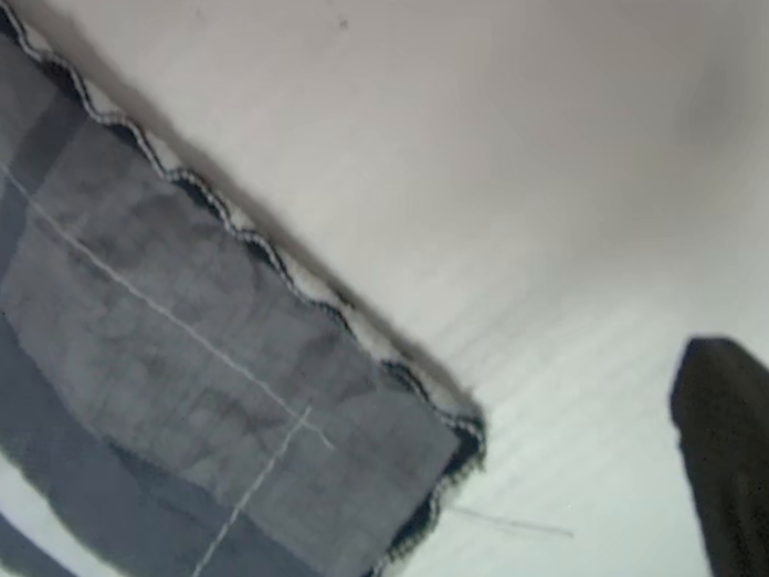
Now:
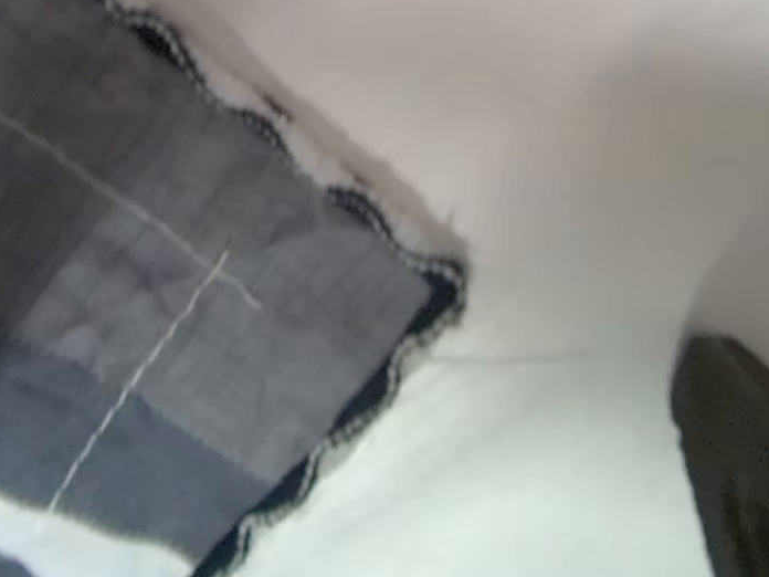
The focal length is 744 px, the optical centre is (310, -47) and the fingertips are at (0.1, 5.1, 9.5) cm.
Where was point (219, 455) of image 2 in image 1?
[306, 565]
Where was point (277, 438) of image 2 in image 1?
[349, 552]
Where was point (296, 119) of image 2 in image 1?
[358, 308]
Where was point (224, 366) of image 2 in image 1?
[309, 494]
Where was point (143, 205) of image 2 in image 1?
[249, 368]
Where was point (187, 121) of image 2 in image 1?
[280, 308]
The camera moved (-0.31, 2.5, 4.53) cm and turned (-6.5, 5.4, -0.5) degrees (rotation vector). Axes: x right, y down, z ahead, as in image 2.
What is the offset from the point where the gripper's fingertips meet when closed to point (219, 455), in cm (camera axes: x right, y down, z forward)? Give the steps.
Match in image 1: (306, 565)
Lens distortion: small, but non-square pixels can throw off triangulation
Estimated depth: about 10.8 cm
Right of the camera: about -1.3 cm
Down from the camera: about 6.8 cm
From the fingertips = (right, down, depth) - fingertips = (-1.3, 6.8, 10.8) - (0.1, 5.1, 9.5) = (-1.4, 1.7, 1.3) cm
Would closing now pinch that exact spot? no
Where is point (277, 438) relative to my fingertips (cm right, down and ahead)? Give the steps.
Match in image 1: (349, 552)
Lens distortion: small, but non-square pixels can throw off triangulation
Estimated depth: about 10.6 cm
Right of the camera: about -0.5 cm
Down from the camera: about 6.5 cm
From the fingertips = (right, down, depth) - fingertips = (-0.5, 6.5, 10.6) - (0.1, 5.1, 9.5) = (-0.6, 1.4, 1.1) cm
Would closing now pinch that exact spot? maybe
